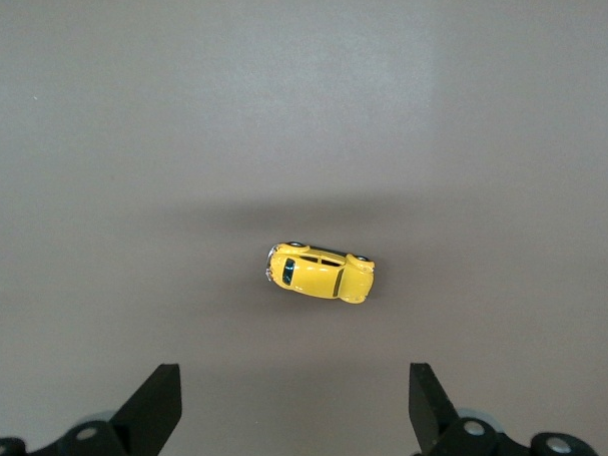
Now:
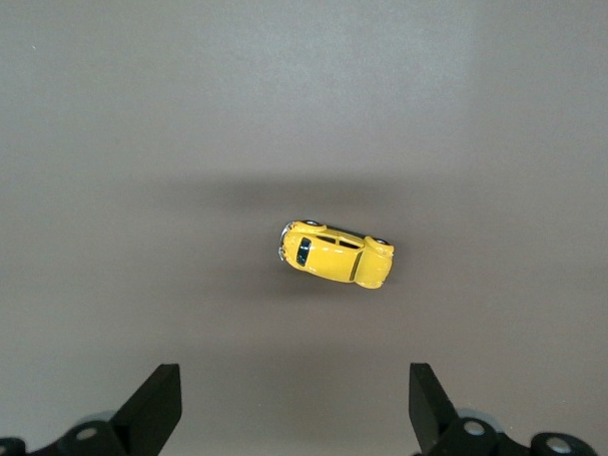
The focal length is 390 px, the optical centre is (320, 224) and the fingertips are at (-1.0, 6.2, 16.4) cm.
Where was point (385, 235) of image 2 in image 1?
[365, 251]
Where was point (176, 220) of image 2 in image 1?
[169, 248]
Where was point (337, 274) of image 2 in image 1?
[321, 291]
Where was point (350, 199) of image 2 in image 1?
[330, 220]
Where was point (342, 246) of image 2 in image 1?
[324, 264]
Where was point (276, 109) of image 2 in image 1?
[258, 142]
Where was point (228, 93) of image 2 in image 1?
[213, 129]
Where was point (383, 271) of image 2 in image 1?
[365, 286]
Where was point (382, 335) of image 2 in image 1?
[370, 347]
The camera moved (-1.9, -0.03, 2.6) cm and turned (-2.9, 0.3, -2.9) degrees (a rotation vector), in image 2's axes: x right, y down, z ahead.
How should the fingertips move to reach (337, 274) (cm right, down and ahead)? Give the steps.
Same point in image 1: (321, 291)
Lens distortion: small
With the camera's turn undone = (321, 291) rotated by (2.9, -0.3, 2.9) degrees = (316, 271)
Disparity in x = 316 - 337 = -21 px
Pixels from centre = 316 - 320 = -4 px
Depth = (focal length · move right - pixels from centre · move ahead) / disparity = (390 · (-1.9) - (-4) · 2.6) / (-21) = (-741 - (-10.4)) / (-21) = -730.6 / (-21) = 34.8 cm
Right of the camera = (x - centre x) · depth / focal length = (337 - 320) · 34.8 / 390 = 1.5 cm
Down from the camera = (y - centre y) · depth / focal length = (274 - 224) · 34.8 / 390 = 4.5 cm
From the fingertips = (right, down, depth) - fingertips = (1.5, 4.5, 34.8) - (-1.0, 6.2, 16.4) = (2.5, -1.7, 18.4) cm
Is that point where the fingertips would close? no
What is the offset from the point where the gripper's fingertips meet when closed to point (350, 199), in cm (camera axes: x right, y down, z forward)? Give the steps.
Same point in image 1: (330, 220)
Lens distortion: small
With the camera's turn undone = (330, 220) rotated by (2.9, -0.3, 2.9) degrees = (329, 201)
Disparity in x = 329 - 350 = -21 px
Pixels from centre = 329 - 320 = 9 px
Depth = (focal length · move right - pixels from centre · move ahead) / disparity = (390 · (-1.9) - 9 · 2.6) / (-21) = (-741 - 23.4) / (-21) = -764.4 / (-21) = 36.4 cm
Right of the camera = (x - centre x) · depth / focal length = (350 - 320) · 36.4 / 390 = 2.8 cm
Down from the camera = (y - centre y) · depth / focal length = (199 - 224) · 36.4 / 390 = -2.3 cm
From the fingertips = (right, down, depth) - fingertips = (2.8, -2.3, 36.4) - (-1.0, 6.2, 16.4) = (3.8, -8.5, 20.0) cm
Is that point where the fingertips would close? no
